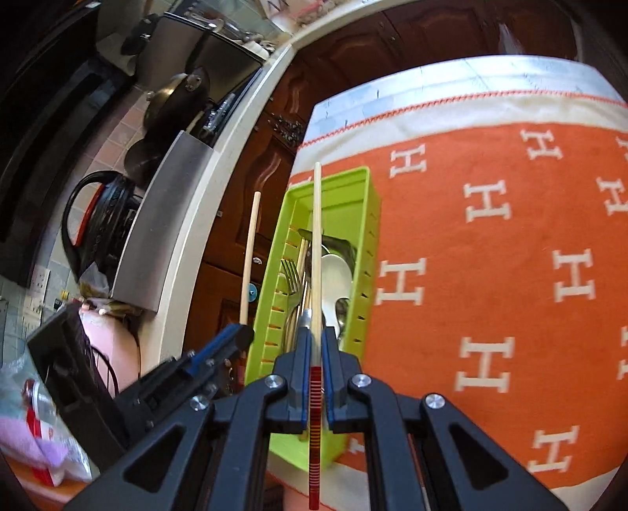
Is the point at (467, 214) less than 44 cm out from the lens?
Yep
Is the point at (338, 326) less than 10 cm away from where the picture was taken?
Nope
What depth does the camera see the point at (118, 338) at?
33.7 cm
distance from camera to the point at (378, 193)?
26.4 cm
From where this photo was taken, how far away is the point at (159, 146)?
57.1 cm
Based on this photo, what's the distance between the point at (118, 338) and the point at (272, 360)?
34.2 cm
